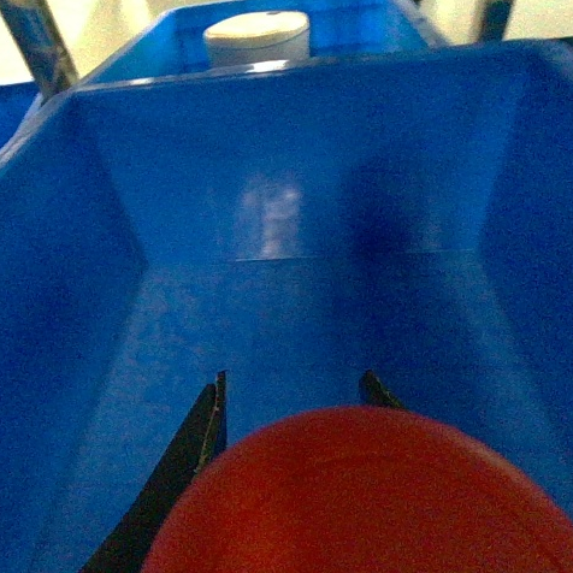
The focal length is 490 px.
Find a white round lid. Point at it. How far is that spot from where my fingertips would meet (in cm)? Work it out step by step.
Where the fingertips would meet: at (288, 406), depth ≈ 10.0 cm
White round lid: at (257, 35), depth ≈ 62.7 cm
Ahead = object depth - fingertip depth = 62.7 - 10.0 = 52.7 cm
Right of the fingertips ≈ 0.6 cm
Down from the fingertips ≈ -36.2 cm
Straight-line distance = √(ahead² + right² + down²) = √(52.7² + 0.6² + (-36.2)²) = 63.9 cm
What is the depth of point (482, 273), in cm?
39.5
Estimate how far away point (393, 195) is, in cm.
39.1
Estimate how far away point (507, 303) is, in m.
0.354
